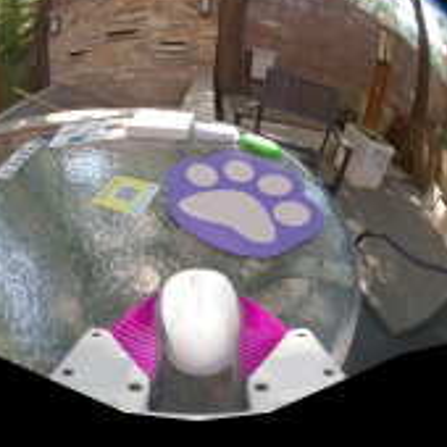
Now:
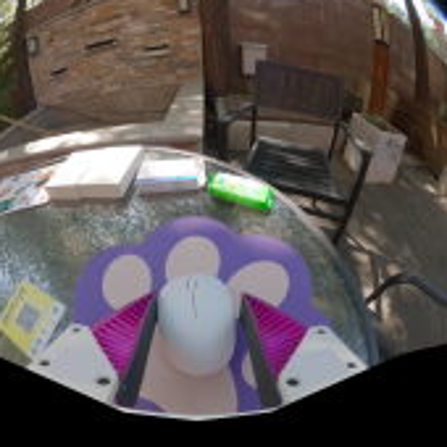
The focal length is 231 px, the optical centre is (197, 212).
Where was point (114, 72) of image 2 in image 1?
[130, 61]
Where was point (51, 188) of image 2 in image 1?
[130, 127]
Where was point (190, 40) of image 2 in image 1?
[206, 40]
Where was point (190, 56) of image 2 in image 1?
[204, 55]
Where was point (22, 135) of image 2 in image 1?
[34, 109]
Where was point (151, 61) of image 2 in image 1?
[166, 55]
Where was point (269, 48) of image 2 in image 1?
[277, 56]
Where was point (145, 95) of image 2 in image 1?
[157, 86]
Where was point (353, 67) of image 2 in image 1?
[354, 82]
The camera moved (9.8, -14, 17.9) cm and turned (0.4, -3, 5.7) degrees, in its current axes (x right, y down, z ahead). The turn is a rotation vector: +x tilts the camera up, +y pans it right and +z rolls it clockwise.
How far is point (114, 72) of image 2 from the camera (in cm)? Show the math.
Match in image 1: (130, 61)
Lens distortion: too large to triangulate
Estimated depth ~ 242.7 cm
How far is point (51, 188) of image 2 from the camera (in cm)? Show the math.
Match in image 1: (130, 127)
Lens distortion: too large to triangulate
Estimated depth ~ 33.5 cm
